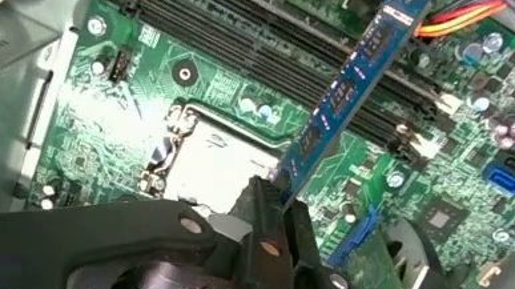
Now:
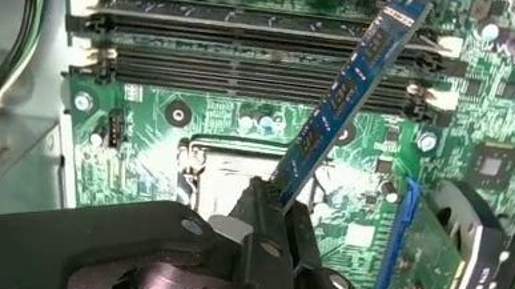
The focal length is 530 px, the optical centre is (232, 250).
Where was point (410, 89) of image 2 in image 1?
[399, 128]
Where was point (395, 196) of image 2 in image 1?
[353, 218]
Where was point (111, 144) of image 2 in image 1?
[110, 78]
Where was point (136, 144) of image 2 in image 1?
[133, 87]
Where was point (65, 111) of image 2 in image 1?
[72, 28]
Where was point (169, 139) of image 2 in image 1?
[167, 93]
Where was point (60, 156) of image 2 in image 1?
[49, 71]
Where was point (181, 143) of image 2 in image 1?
[177, 101]
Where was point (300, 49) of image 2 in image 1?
[318, 55]
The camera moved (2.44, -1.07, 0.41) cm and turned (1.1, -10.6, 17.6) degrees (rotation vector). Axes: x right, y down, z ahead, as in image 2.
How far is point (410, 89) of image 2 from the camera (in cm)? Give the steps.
Match in image 1: (399, 128)
Lens distortion: small
Corrected for the turn = (399, 128) rotated by (-1.1, 10.6, -17.6) degrees = (464, 67)
Shift in x = 464 − 410 = 54 px
Pixels from centre = 464 − 232 = 232 px
Depth = (focal length × move right − pixels from centre × move ahead) / shift = (530 × 2.44 − 232 × 0.41) / 54 = (1293.2 − 95.12) / 54 = 1198.08 / 54 = 22.2 cm
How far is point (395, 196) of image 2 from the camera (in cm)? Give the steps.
Match in image 1: (353, 218)
Lens distortion: small
Corrected for the turn = (353, 218) rotated by (-1.1, 10.6, -17.6) degrees = (445, 174)
Shift in x = 445 − 395 = 50 px
Pixels from centre = 445 − 232 = 213 px
Depth = (focal length × move right − pixels from centre × move ahead) / shift = (530 × 2.44 − 213 × 0.41) / 50 = (1293.2 − 87.33) / 50 = 1205.87 / 50 = 24.1 cm
